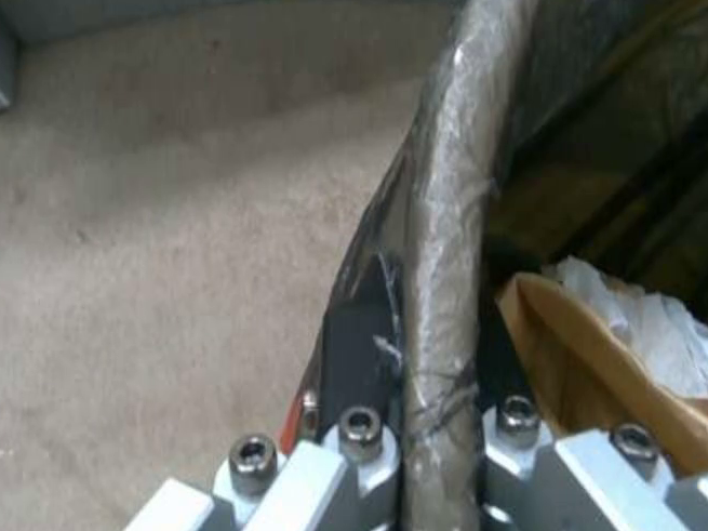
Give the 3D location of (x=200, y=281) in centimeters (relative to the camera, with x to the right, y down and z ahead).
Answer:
(-14.9, 1.2, 50.6)

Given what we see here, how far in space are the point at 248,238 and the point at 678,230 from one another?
383 millimetres

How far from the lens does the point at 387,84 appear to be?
602 millimetres

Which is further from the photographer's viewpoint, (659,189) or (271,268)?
(271,268)

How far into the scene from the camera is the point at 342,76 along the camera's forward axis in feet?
2.011

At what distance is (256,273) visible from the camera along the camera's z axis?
506 mm

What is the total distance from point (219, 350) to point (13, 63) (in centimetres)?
41.7

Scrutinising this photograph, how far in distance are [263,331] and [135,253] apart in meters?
0.156

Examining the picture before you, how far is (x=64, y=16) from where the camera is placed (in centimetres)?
65.7

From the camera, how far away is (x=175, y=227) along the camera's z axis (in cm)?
53.6

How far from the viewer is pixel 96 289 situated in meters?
0.510

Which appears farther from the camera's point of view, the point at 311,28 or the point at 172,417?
the point at 311,28

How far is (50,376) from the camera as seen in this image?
0.475 meters

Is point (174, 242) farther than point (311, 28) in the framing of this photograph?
No

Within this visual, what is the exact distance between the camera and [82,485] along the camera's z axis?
43.1 cm

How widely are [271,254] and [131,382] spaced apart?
15.8cm

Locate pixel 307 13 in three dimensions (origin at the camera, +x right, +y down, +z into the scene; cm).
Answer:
(-5.8, -23.5, 66.1)
